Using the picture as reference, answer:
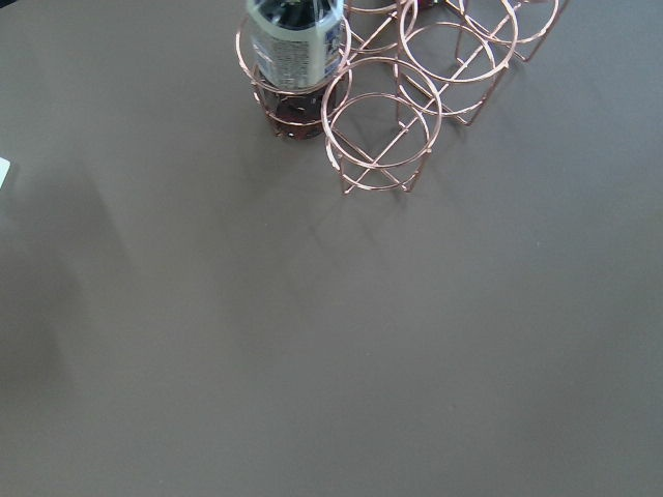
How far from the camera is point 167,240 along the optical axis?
45.8cm

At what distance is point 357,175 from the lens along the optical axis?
18.26 inches

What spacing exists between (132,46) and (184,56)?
5.6 centimetres

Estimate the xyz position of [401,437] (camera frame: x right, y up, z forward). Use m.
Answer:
(0.061, -0.165, 0.427)

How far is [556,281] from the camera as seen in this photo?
444 millimetres

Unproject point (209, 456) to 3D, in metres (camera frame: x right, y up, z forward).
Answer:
(-0.109, -0.182, 0.428)

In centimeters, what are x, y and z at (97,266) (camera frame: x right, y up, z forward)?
(-22.2, -1.5, 45.6)

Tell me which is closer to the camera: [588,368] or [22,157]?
[588,368]

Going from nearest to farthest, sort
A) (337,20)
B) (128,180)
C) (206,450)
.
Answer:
(337,20), (206,450), (128,180)

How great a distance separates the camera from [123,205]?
1.523 feet

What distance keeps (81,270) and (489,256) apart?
1.260ft

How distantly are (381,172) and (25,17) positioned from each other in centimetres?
40.4

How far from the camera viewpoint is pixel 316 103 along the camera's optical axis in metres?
0.394

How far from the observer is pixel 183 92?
48.0cm

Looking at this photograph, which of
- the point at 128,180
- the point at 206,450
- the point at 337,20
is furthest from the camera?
the point at 128,180

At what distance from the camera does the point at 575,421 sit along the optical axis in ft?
1.396

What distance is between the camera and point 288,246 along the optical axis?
0.455 m

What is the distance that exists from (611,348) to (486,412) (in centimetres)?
12.8

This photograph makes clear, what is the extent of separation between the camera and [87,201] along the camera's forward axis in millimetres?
465

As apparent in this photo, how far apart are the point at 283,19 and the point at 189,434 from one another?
13.74 inches

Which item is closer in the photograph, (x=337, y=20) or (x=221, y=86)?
(x=337, y=20)

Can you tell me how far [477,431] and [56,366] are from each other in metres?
0.386

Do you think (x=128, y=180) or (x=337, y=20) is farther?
(x=128, y=180)
